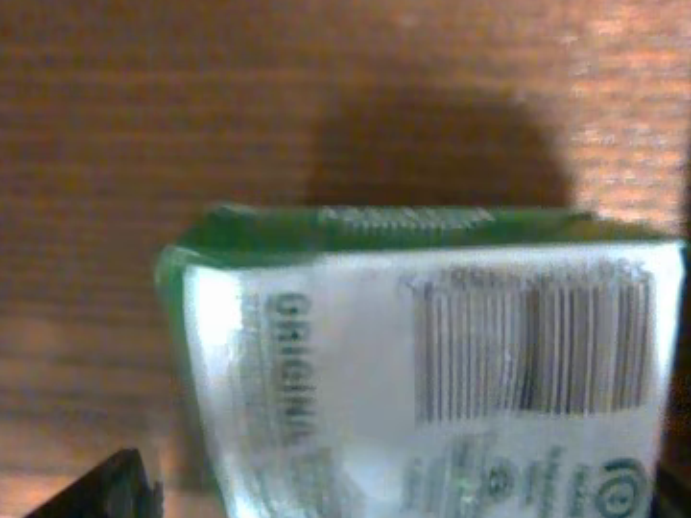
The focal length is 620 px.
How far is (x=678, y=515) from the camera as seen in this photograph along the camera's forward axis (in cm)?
6.9

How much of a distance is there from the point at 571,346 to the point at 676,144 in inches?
1.77

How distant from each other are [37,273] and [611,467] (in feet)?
0.281

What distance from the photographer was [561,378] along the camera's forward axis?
60mm

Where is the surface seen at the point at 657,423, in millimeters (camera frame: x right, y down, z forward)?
(32, 17, 63)

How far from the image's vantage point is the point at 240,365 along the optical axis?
61 mm

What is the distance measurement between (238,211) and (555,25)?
0.170 ft

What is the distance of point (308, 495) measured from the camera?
0.212 ft

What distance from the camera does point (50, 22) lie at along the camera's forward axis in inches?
3.56

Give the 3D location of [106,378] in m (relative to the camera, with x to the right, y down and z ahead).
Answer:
(-0.039, 0.019, 0.101)

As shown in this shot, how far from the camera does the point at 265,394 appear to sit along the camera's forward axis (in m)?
0.061

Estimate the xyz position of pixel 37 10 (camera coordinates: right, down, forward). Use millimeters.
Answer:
(-45, -36, 90)

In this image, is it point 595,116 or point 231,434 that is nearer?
point 231,434

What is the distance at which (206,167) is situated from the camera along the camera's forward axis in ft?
0.305

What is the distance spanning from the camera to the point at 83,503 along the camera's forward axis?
74 mm

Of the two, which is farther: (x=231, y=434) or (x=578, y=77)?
(x=578, y=77)

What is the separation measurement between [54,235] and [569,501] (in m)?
0.081

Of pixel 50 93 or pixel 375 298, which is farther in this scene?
pixel 50 93

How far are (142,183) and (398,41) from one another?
0.043 meters

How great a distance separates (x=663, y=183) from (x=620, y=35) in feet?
0.071

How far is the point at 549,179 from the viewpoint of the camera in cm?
9.0
